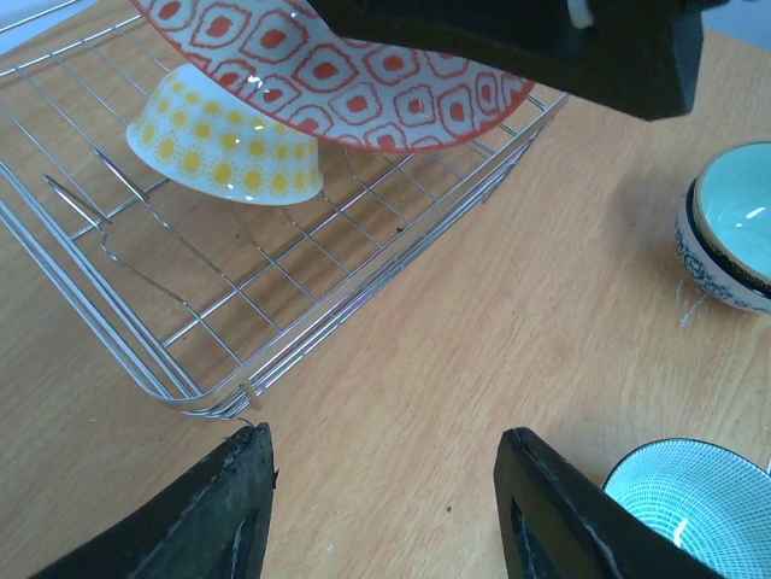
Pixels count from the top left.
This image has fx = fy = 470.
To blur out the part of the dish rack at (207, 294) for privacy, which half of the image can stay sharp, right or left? right
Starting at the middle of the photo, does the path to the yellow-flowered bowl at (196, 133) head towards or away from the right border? away from
